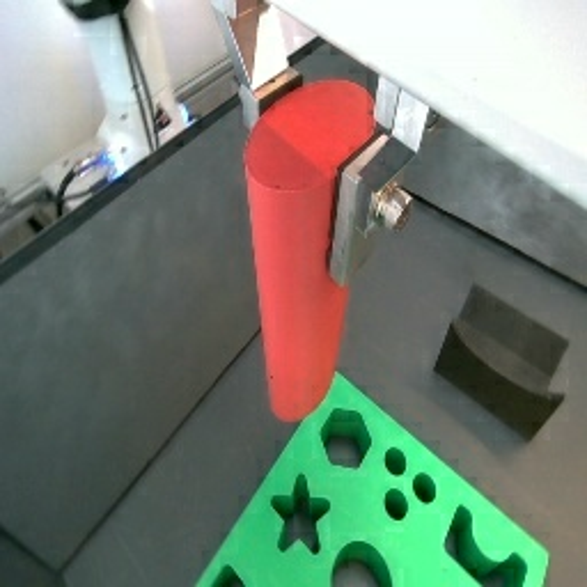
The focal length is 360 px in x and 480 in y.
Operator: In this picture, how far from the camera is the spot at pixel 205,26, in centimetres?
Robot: In this image, the depth of the spot at pixel 205,26 is roughly 95.9 cm.
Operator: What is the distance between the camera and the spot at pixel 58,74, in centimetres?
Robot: The spot at pixel 58,74 has a depth from the camera of 75.3 cm.
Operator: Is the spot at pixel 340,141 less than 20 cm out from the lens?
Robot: Yes
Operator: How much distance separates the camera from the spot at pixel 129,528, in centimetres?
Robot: Looking through the camera, the spot at pixel 129,528 is about 38.6 cm away.
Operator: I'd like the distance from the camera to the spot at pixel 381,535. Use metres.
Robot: From the viewpoint of this photo, the spot at pixel 381,535 is 0.326 m away.
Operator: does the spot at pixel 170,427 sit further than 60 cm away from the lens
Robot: No
